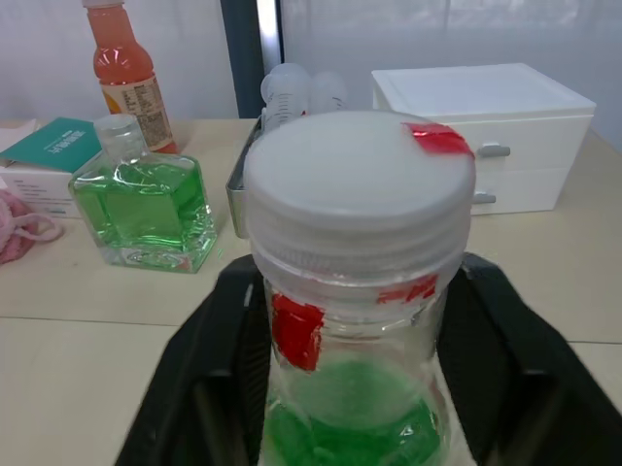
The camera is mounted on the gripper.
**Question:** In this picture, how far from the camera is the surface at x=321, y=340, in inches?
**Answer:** ~2.7 inches

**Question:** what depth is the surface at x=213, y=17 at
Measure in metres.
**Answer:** ~0.614 metres

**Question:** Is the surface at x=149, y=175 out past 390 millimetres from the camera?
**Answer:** no

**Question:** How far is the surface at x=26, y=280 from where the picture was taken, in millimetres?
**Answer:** ~325 millimetres

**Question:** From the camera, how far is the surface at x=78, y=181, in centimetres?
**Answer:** ~29.1 centimetres

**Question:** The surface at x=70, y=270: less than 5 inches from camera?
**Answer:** no

